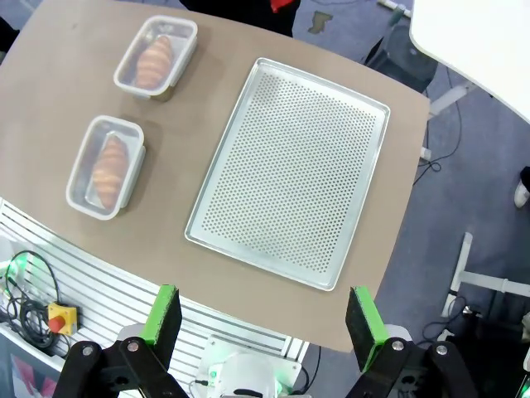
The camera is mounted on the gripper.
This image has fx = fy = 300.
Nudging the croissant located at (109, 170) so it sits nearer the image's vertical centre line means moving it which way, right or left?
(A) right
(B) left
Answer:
(A) right
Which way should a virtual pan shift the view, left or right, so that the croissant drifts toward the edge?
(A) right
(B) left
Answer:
(A) right
